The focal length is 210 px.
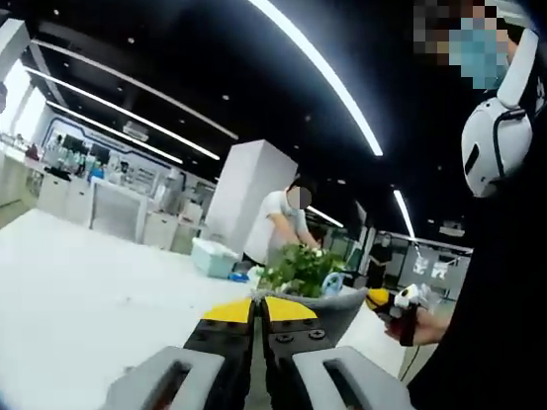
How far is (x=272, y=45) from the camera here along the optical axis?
5.949ft

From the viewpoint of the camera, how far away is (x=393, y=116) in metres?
2.16

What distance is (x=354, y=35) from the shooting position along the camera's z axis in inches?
51.88

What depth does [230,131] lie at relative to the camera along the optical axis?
4028 mm

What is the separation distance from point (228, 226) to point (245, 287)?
8.842 feet

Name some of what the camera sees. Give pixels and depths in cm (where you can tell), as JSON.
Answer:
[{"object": "leafy plant", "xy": [302, 269], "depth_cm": 87.9}, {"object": "white counter", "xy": [67, 297]}]

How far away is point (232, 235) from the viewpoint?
3.47 m

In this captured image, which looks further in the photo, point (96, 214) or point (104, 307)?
point (96, 214)

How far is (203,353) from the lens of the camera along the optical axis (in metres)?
0.06

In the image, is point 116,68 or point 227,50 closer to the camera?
point 227,50

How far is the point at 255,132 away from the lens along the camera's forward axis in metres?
3.81

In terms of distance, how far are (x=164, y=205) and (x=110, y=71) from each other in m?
2.75

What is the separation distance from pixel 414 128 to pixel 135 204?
3.08m

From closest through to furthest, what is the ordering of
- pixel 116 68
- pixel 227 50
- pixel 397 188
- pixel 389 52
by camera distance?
pixel 389 52 < pixel 227 50 < pixel 116 68 < pixel 397 188

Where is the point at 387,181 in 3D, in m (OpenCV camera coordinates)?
(2.292, -0.469, 3.761)

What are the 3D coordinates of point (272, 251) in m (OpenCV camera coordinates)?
(-0.008, 0.409, 1.819)

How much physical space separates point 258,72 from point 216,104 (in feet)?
3.94

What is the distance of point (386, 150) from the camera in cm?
292.9
